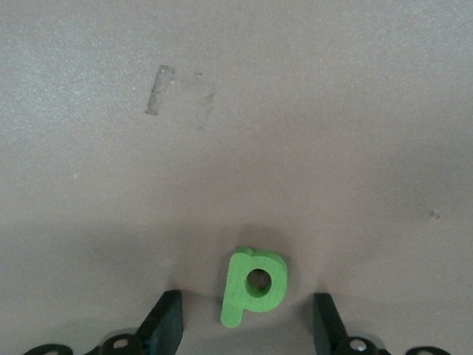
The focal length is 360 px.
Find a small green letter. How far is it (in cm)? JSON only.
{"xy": [242, 297], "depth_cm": 13.8}
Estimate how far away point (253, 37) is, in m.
0.135
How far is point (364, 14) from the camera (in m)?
0.133
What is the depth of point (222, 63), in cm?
13.6
